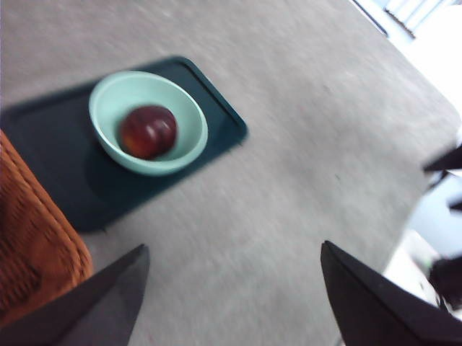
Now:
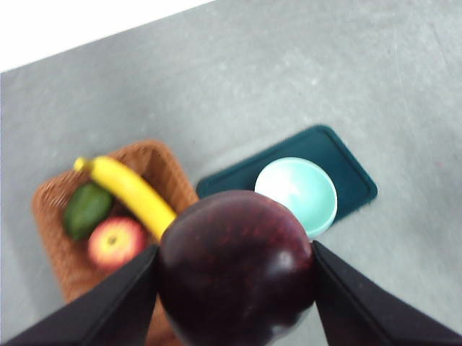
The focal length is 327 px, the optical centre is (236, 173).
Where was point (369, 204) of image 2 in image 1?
[241, 146]
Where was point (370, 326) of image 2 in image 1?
on the gripper
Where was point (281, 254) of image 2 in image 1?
moved
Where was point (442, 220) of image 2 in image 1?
[311, 160]
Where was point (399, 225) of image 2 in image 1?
[273, 166]
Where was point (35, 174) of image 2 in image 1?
out of view
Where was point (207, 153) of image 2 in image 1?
[14, 73]
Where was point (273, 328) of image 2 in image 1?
moved
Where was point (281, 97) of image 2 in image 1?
[126, 22]
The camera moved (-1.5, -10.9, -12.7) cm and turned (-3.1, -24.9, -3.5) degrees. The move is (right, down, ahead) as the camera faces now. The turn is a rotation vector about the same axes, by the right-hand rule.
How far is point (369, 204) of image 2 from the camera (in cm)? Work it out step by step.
Match in image 1: (241, 146)
Lens distortion: small
With the camera's turn undone = (241, 146) rotated by (3.1, 24.9, 3.5) degrees = (397, 129)
Parallax in y = 129 − 204 = -75 px
Pixels from centre = 129 − 173 = -44 px
Depth = (focal length × move down − pixels from centre × move ahead) ÷ parallax = (327 × (-10.9) − (-44) × (-12.7)) ÷ (-75) = (-3564.3 − 558.8) ÷ (-75) = -4123.1 ÷ (-75) = 55.0 cm
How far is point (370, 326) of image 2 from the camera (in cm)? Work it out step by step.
Match in image 1: it moves with the camera, so can't triangulate
Estimated depth ≈ 7.5 cm
